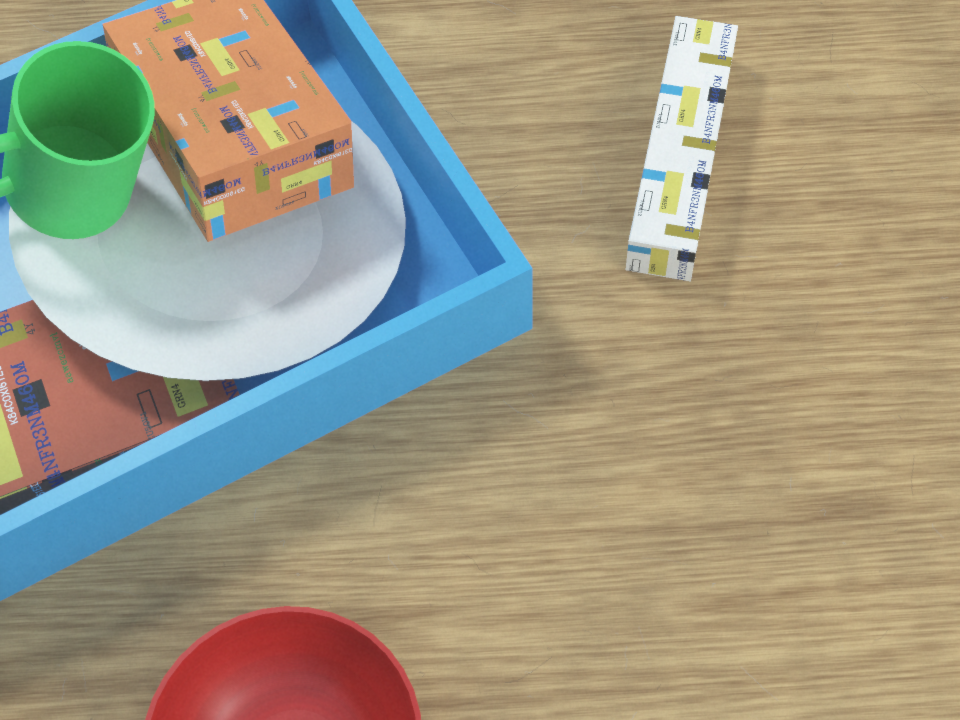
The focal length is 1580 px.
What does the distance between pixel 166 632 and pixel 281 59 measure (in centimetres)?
35.4

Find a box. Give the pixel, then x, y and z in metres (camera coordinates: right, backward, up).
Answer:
(681, 149), at (0.128, -1.007, 0.134)

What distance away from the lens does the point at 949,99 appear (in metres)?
1.064

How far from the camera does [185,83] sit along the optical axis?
96.2cm

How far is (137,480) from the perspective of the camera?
2.916 ft

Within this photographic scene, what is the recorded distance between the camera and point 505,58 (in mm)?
1091

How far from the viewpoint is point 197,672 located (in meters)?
0.862

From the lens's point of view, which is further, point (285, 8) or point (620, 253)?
point (285, 8)

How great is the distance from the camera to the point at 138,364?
3.032ft

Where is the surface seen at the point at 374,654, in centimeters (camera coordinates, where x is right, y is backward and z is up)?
(-5.7, -85.8, -16.0)

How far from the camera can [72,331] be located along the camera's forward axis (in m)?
0.931

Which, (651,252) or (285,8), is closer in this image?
(651,252)

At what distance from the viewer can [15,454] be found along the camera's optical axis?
93.4cm

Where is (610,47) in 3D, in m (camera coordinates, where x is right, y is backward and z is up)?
(0.090, -1.092, 0.216)

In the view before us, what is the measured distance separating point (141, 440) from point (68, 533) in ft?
0.236

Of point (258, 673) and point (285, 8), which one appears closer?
point (258, 673)

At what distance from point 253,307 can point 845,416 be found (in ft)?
1.206

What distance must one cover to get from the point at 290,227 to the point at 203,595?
0.243 m
